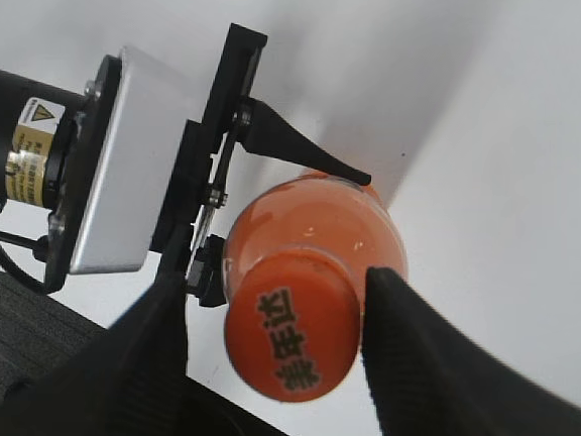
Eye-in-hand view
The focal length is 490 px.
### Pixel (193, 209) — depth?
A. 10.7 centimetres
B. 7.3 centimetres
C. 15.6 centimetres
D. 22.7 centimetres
D

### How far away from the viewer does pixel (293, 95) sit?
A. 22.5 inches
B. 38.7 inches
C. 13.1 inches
C

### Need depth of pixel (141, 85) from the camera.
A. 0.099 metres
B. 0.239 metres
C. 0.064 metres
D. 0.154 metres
D

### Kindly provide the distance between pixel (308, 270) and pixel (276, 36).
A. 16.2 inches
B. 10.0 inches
B

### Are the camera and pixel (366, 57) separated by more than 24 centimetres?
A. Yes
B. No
A

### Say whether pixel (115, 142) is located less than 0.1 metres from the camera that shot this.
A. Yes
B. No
B

